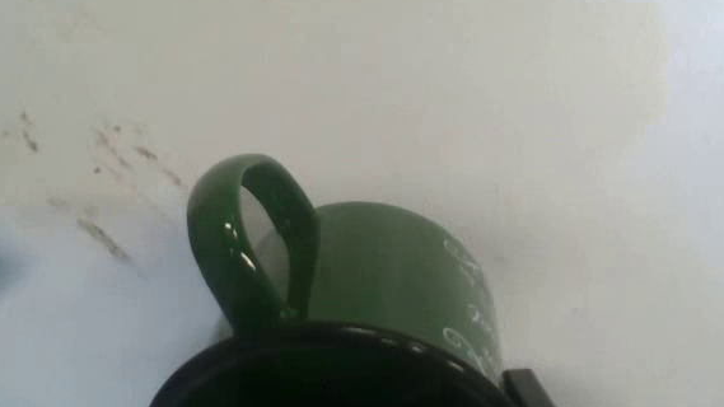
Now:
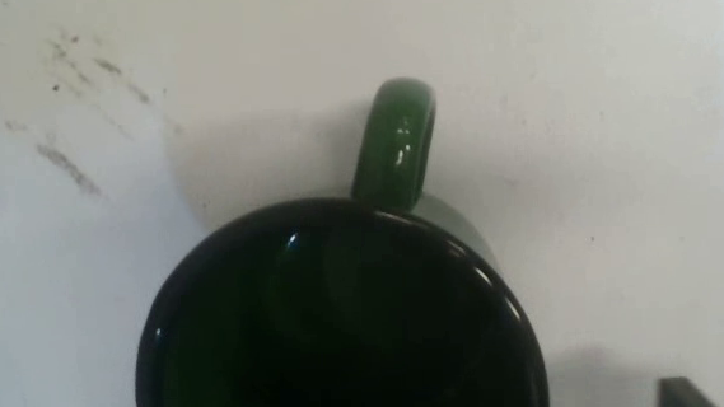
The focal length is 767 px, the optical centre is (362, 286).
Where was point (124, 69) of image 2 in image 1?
[159, 155]
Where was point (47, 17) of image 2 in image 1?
[93, 109]
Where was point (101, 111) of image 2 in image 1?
[136, 191]
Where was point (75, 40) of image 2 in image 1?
[117, 129]
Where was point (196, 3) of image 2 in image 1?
[225, 101]
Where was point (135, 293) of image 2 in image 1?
[158, 353]
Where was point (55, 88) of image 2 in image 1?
[96, 171]
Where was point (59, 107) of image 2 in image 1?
[99, 187]
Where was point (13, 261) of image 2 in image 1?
[48, 322]
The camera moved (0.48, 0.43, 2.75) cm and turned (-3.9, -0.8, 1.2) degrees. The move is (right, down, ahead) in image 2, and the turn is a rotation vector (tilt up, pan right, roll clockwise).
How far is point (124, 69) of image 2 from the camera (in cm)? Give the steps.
Same point in image 1: (159, 155)
Lens distortion: small
With the camera's turn undone = (159, 155) rotated by (3.9, 0.8, -1.2) degrees = (164, 105)
Parallax in x = 164 - 124 = 40 px
Pixels from centre = 164 - 362 = -198 px
Depth = (focal length · move right - pixels from centre · move ahead) / parallax = (767 · 0.48 - (-198) · 2.75) / 40 = (368.16 - (-544.5)) / 40 = 912.66 / 40 = 22.8 cm
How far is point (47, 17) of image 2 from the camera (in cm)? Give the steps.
Same point in image 1: (93, 109)
Lens distortion: small
With the camera's turn undone = (93, 109) rotated by (3.9, 0.8, -1.2) degrees = (96, 60)
Parallax in x = 96 - 47 = 49 px
Pixels from centre = 96 - 362 = -266 px
Depth = (focal length · move right - pixels from centre · move ahead) / parallax = (767 · 0.48 - (-266) · 2.75) / 49 = (368.16 - (-731.5)) / 49 = 1099.66 / 49 = 22.4 cm
